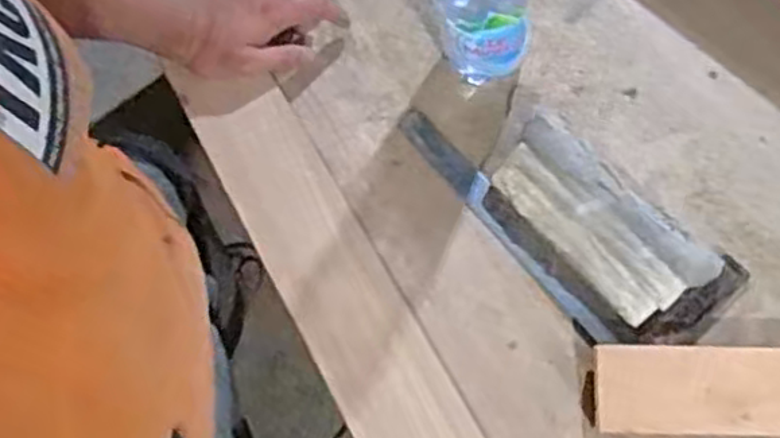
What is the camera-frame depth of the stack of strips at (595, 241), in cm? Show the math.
Edge pixels: (499, 160), (711, 328)
Actual size across the line of sight ≈ 22.2 cm
Size in pixels = √((711 − 499)² + (328 − 160)²) = 270 px
Focal length ≈ 820 px
Depth = focal length × actual size / size in pixels = 820 × 22.2 / 270 = 67.4 cm
